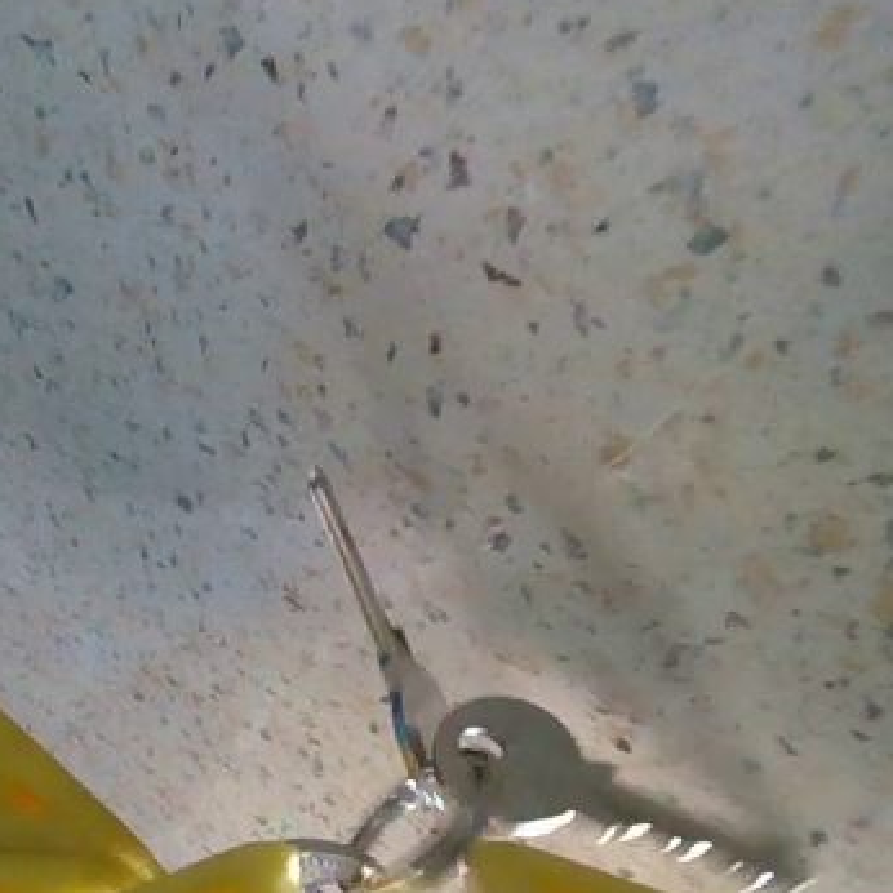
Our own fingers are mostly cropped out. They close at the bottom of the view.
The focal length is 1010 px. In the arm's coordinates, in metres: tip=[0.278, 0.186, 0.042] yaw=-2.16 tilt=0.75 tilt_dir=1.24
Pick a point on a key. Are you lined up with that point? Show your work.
Key: pixel (532, 778)
Where the gripper would land if it went straight down: (585, 688)
Gap right in the image: about 0.000 m
Gap up in the image: about -0.009 m
Image right, in the arm's axes = (cos(yaw), sin(yaw)) = (cos(-2.16), sin(-2.16)) = (-0.556, -0.831)
Image up, in the arm's axes = (-sin(yaw), cos(yaw)) = (0.831, -0.556)
Move = gap right * image right + gap up * image up = 0.000 * (-0.556, -0.831) + (-0.009) * (0.831, -0.556) = (-0.007, 0.005) m
Target = tip + move = (0.278, 0.186) + (-0.007, 0.005) = (0.271, 0.191) m
Distance to move = sqrt((-0.007)^2 + 0.005^2) = 0.009 m
Lined up (within 0.02 m)? 0.009 < 0.02, so yes
